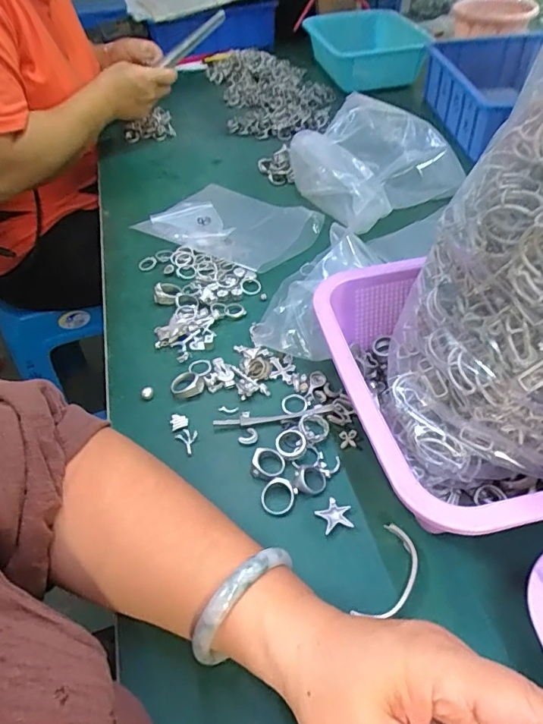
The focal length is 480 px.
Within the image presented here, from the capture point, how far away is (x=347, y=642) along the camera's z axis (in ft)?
0.683

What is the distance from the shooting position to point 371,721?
0.190 metres

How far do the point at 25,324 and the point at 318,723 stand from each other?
2.919ft

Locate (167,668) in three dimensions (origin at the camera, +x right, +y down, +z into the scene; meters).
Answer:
(-0.057, 0.169, 0.266)

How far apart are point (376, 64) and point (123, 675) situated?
0.965 meters

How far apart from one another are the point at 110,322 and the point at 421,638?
388 mm

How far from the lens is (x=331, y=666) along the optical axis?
0.203 meters

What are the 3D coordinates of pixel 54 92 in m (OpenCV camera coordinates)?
(-0.292, -0.362, 0.645)

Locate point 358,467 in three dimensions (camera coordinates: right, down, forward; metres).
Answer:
(0.065, 0.078, 0.357)

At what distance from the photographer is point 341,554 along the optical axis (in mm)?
313

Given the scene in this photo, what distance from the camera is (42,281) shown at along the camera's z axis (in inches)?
30.42

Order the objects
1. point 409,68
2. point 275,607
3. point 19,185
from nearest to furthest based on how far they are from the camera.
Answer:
point 275,607 → point 19,185 → point 409,68

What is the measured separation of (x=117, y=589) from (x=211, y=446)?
0.131 meters

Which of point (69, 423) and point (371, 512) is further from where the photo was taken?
point (371, 512)

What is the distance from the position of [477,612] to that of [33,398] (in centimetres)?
29.2

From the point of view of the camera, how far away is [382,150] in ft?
1.967

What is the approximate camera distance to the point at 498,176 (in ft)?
0.708

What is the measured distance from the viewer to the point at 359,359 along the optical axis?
16.01 inches

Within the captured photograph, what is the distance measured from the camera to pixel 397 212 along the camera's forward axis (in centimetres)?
56.6

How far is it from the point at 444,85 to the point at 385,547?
0.747 m

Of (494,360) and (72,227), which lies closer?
(494,360)

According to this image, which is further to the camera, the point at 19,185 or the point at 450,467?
the point at 19,185

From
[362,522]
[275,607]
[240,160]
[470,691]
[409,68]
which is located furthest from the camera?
[409,68]
